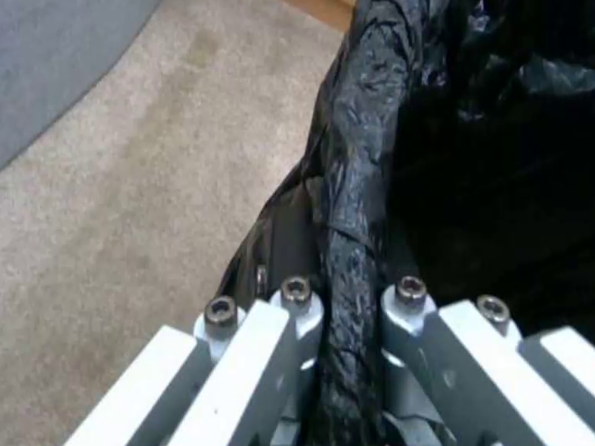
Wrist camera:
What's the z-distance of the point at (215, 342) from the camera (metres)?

about 0.090 m

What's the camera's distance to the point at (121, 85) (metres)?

about 0.560 m

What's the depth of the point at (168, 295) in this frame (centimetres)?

about 42.9 cm

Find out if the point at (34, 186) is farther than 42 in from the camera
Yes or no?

no

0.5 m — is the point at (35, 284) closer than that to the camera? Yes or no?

yes

